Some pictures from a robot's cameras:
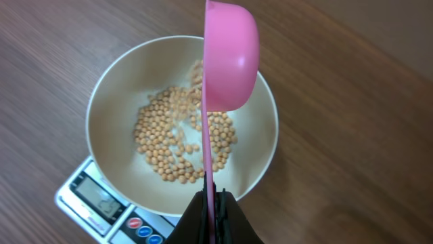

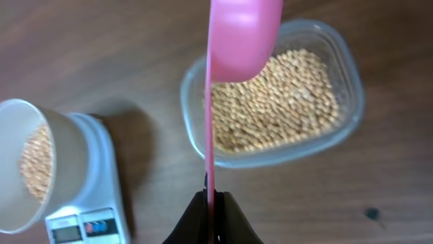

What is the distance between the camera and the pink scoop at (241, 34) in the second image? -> The z-distance from the camera to the pink scoop at (241, 34) in the second image is 0.108 m.
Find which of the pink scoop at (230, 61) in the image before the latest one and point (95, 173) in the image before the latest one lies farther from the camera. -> When the pink scoop at (230, 61) in the image before the latest one and point (95, 173) in the image before the latest one are compared by camera distance, the farther is point (95, 173) in the image before the latest one.
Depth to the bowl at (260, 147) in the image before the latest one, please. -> The bowl at (260, 147) in the image before the latest one appears at a camera distance of 0.213 m.
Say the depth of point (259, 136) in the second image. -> The z-distance from the camera to point (259, 136) in the second image is 0.237 m.
